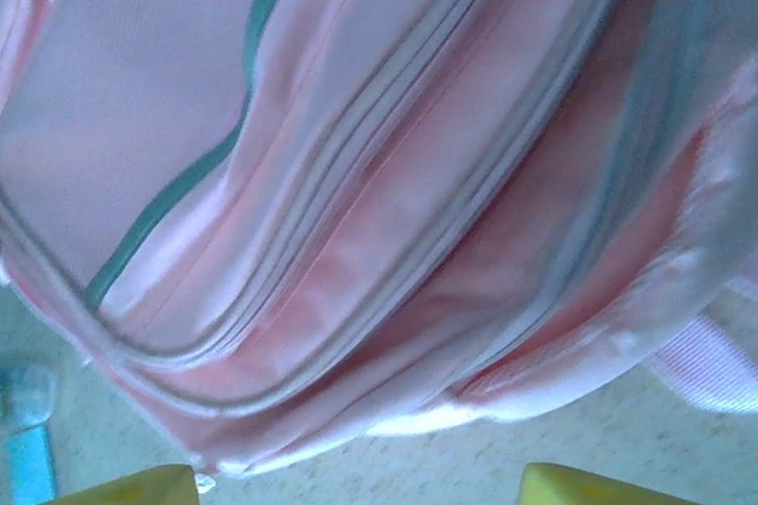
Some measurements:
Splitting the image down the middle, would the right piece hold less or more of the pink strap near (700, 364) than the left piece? More
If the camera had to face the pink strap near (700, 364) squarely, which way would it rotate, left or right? Right
